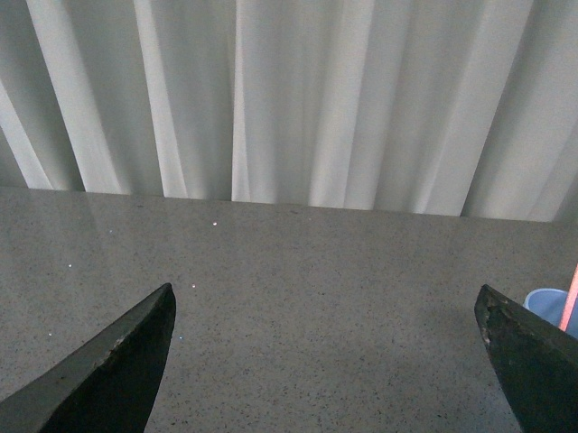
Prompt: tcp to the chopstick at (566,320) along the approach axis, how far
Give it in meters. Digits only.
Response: 0.152

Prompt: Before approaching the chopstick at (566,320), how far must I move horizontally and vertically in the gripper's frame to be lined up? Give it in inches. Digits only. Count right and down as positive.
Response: (+9.4, +6.5)

